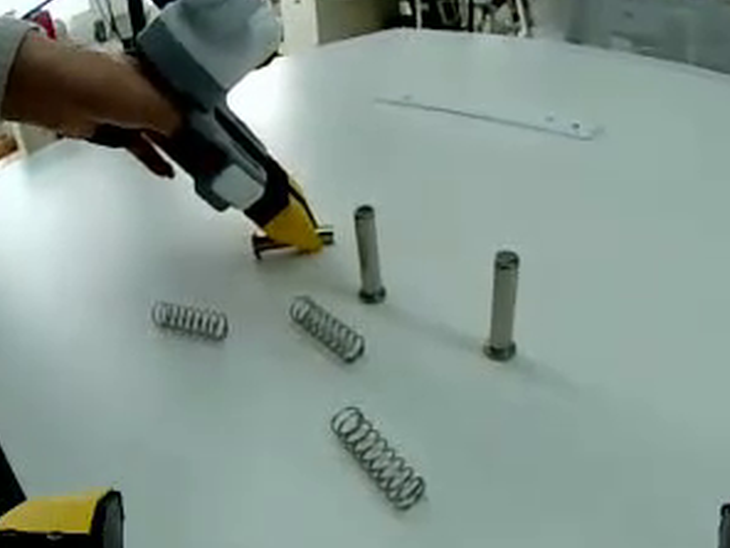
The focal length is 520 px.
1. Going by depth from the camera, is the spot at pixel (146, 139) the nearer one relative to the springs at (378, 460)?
no
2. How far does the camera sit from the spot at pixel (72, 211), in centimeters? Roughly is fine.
about 48 centimeters
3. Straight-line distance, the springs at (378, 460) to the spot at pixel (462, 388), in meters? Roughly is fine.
about 0.06 meters
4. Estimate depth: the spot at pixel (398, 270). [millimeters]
about 340 millimeters
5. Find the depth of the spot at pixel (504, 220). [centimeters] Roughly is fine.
about 38 centimeters
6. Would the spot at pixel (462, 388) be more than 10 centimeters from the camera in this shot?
yes
